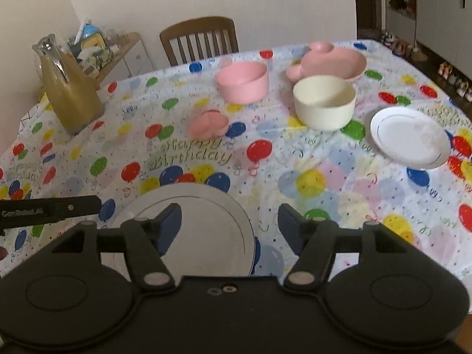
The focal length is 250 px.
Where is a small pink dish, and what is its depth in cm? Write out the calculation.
Pixel: (210, 123)
Edges: (187, 129), (228, 119)
Size in pixels = √((228 − 187)² + (129 − 119)²) = 42 px
Real size ≈ 7.9 cm
Depth = focal length × real size ÷ size in pixels = 250 × 7.9 ÷ 42 = 47.0 cm
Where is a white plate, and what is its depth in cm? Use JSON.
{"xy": [406, 135], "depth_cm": 34.2}
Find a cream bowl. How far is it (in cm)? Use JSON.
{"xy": [324, 99], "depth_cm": 44.0}
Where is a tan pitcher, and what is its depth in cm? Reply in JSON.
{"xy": [75, 101], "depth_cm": 55.9}
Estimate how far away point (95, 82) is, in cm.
81.8
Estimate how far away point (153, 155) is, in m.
0.454
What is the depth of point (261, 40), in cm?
132.6
